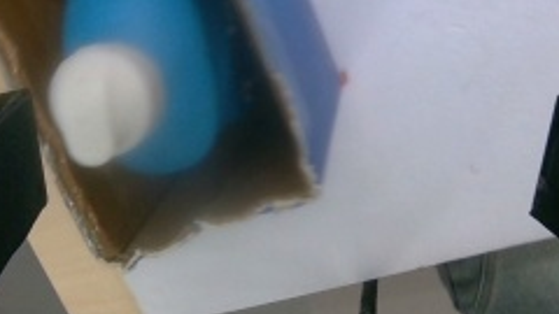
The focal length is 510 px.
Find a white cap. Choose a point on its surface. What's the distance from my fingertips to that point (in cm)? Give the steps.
Where the fingertips would meet: pixel (281, 124), depth ≈ 11.4 cm
White cap: pixel (105, 87), depth ≈ 14.3 cm
Ahead = object depth − fingertip depth = 14.3 − 11.4 = 2.9 cm
Right of the fingertips ≈ -4.7 cm
Down from the fingertips ≈ -0.9 cm
Total distance = √(ahead² + right² + down²) = √(2.9² + (-4.7)² + (-0.9)²) = 5.6 cm
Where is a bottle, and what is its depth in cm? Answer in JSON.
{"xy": [145, 101], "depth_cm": 14.8}
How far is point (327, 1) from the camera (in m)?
0.32
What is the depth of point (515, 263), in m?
0.43
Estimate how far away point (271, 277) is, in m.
0.38
